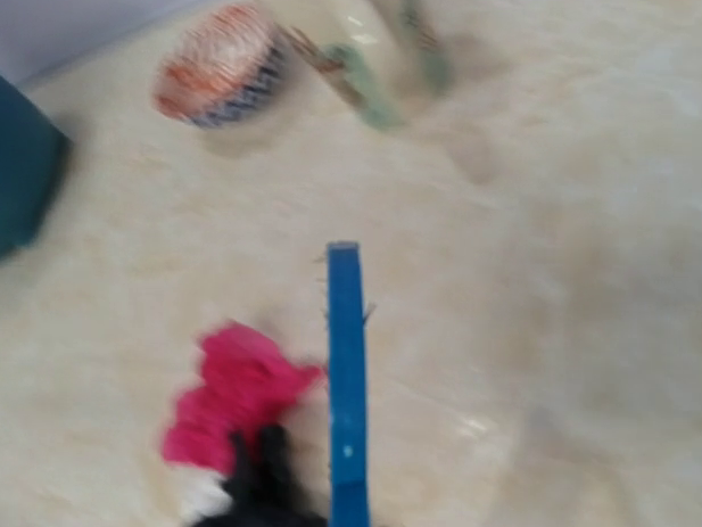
Query: How far off is the point at 65,125 from whoever took this picture in cm? Tell me briefly.
Result: 62.6 centimeters or so.
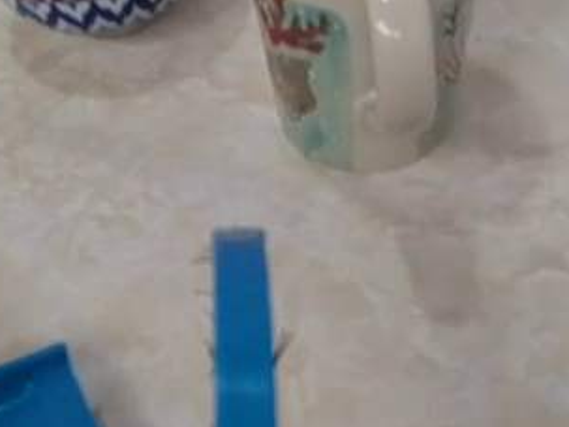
Query: How far off is the point at 417,292 from whoever took this picture in cm? Tell me briefly.
Result: 35.6 centimeters or so.
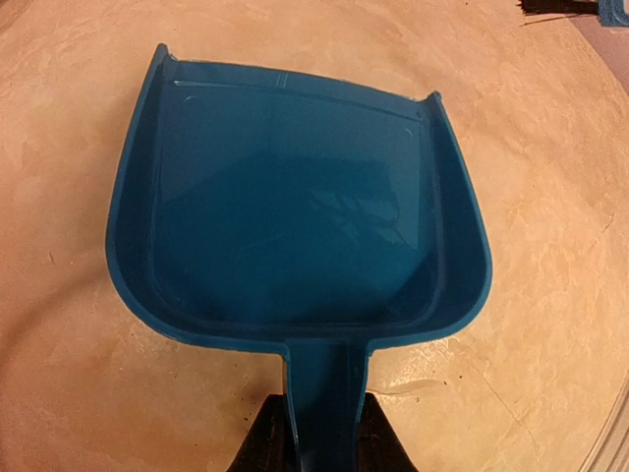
Query: How far off is the point at 428,439 from whoever took this picture in cm? Tell me briefly.
Result: 13.5 centimeters or so.
